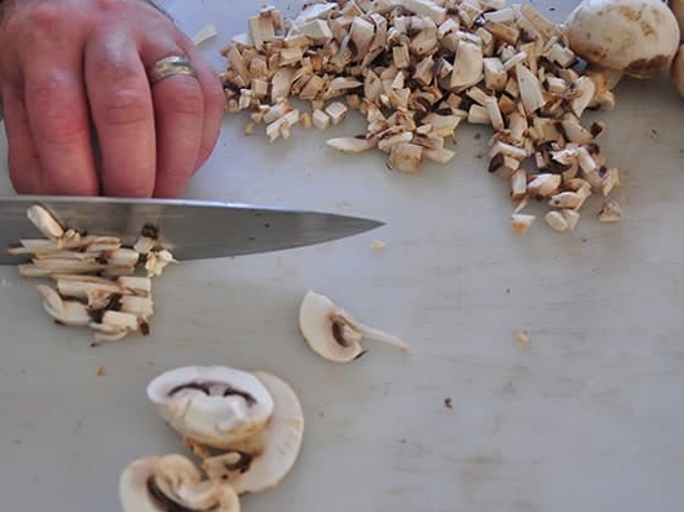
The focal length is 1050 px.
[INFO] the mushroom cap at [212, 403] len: 4.0 cm
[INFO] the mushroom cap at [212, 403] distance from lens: 33.4 cm
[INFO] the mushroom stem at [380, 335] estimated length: 2.2 cm
